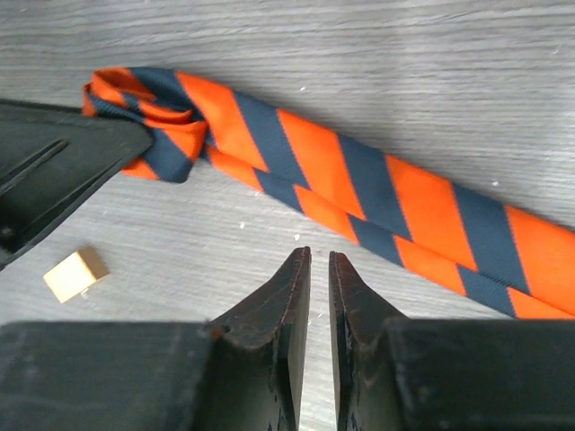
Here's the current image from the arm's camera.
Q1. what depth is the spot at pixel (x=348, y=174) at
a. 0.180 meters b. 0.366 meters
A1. a

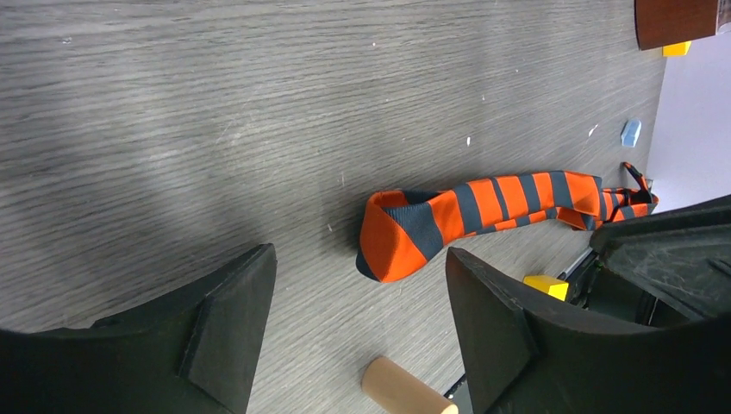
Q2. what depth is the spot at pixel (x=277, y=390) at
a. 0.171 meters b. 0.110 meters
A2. a

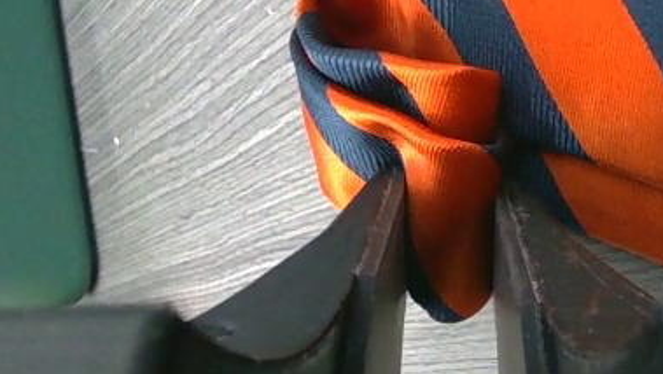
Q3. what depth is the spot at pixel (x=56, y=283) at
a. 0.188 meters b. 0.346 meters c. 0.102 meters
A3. b

